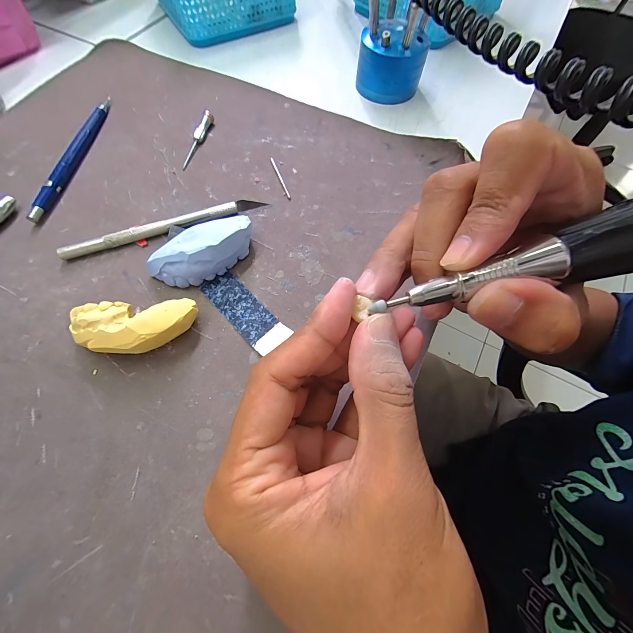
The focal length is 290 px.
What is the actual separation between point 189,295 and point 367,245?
0.122 meters

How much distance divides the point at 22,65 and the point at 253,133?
0.880 feet

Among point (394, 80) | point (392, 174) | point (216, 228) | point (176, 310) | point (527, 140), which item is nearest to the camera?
point (527, 140)

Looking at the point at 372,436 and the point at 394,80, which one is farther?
the point at 394,80

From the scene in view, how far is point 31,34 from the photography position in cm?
29.1

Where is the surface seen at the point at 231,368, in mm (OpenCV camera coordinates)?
(-48, 29, 162)

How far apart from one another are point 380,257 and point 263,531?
0.099 metres

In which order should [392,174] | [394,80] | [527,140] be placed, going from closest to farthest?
[527,140]
[392,174]
[394,80]

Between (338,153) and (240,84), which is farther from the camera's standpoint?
(240,84)

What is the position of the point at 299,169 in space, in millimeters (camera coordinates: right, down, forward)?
(-13, -115, 227)

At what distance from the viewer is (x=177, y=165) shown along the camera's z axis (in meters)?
0.226

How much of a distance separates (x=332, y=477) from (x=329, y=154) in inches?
9.18

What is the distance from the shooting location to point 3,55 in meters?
0.289

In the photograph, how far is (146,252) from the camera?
0.631 feet

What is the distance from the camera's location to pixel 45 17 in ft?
1.043

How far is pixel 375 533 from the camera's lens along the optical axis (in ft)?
0.257

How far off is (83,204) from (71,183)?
25 millimetres

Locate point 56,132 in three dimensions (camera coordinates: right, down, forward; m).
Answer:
(-0.216, -0.153, 0.240)

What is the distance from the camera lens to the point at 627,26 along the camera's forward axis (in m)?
0.954

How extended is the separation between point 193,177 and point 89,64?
7.79 inches

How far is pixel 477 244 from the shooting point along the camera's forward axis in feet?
0.311

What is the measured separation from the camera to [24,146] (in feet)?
0.752

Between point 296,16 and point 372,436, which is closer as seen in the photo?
point 372,436
